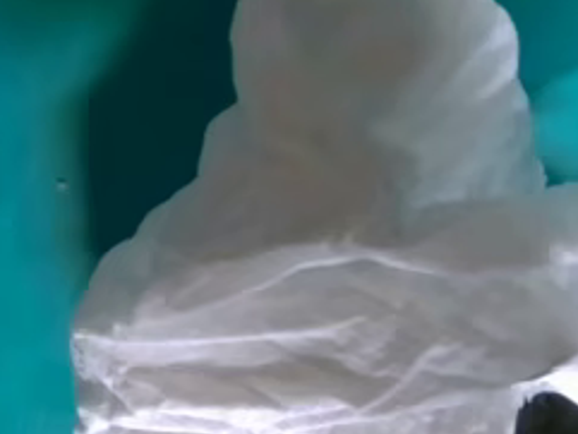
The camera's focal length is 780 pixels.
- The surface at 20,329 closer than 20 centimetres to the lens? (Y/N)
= Y
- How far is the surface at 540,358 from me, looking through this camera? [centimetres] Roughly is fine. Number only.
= 10
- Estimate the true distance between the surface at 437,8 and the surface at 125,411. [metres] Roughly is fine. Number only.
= 0.06
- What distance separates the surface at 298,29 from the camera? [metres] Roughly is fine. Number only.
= 0.08
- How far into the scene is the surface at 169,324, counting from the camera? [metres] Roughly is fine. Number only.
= 0.10
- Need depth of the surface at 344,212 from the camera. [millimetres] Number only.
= 88
